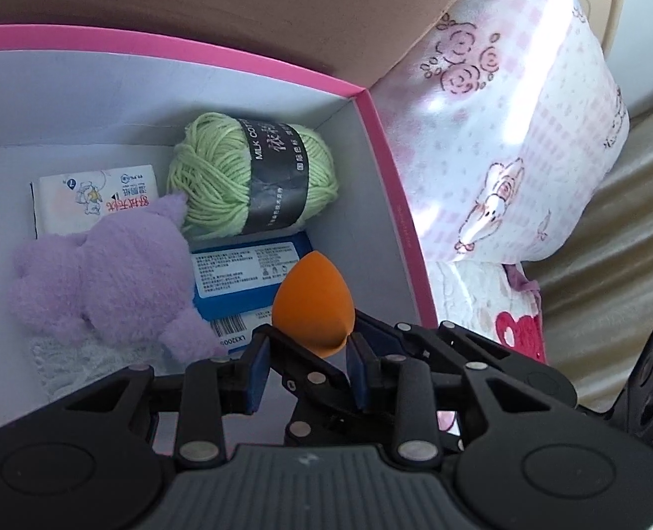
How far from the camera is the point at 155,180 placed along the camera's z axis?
21.5 centimetres

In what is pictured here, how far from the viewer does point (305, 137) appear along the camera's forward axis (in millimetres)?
240

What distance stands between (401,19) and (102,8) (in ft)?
0.662

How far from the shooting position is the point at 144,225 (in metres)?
0.169

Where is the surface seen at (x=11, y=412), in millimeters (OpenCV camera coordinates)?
(-172, 84, 138)

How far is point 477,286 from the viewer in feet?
1.614

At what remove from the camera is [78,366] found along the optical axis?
0.169 meters

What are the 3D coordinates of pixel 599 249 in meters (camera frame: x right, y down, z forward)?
(0.707, -0.034, 0.771)

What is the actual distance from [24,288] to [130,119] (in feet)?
0.369

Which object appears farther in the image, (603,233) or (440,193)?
(603,233)

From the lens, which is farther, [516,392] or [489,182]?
[489,182]

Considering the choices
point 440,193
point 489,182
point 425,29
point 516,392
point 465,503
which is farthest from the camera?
point 489,182

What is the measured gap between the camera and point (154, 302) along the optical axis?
15.3 centimetres

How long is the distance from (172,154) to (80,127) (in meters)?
0.070

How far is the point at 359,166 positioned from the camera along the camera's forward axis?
0.252 metres

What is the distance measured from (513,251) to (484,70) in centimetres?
35.1

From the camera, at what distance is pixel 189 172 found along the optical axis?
0.669 feet

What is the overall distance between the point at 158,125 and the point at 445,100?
9.38 inches

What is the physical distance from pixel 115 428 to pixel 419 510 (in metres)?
0.058

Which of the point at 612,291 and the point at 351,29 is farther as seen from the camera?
the point at 612,291

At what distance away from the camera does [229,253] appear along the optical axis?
0.240 meters

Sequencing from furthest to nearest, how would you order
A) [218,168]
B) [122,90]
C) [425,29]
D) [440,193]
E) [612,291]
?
[612,291] → [440,193] → [425,29] → [218,168] → [122,90]

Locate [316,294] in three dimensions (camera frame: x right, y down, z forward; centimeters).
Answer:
(-0.5, 1.4, 17.8)
